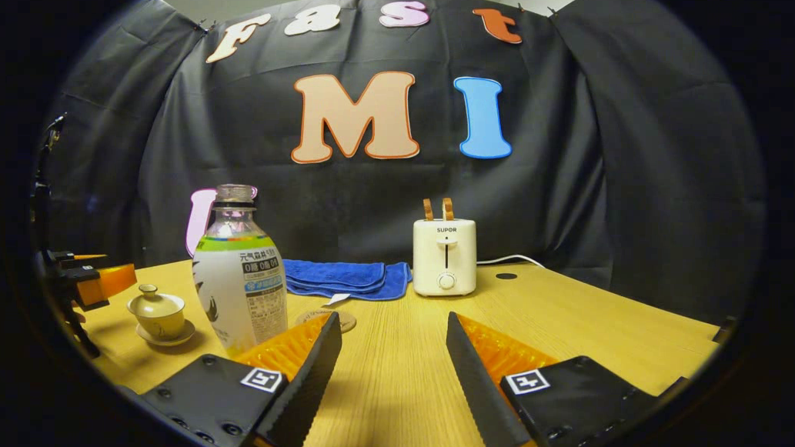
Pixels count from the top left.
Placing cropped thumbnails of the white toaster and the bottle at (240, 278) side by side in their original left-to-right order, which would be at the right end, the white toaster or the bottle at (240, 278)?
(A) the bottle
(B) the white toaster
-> B
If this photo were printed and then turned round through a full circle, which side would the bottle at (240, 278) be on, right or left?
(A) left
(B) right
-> A
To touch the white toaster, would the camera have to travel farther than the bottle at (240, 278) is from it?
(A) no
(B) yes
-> B
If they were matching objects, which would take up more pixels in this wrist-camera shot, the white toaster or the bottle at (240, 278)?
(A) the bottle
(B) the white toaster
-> A
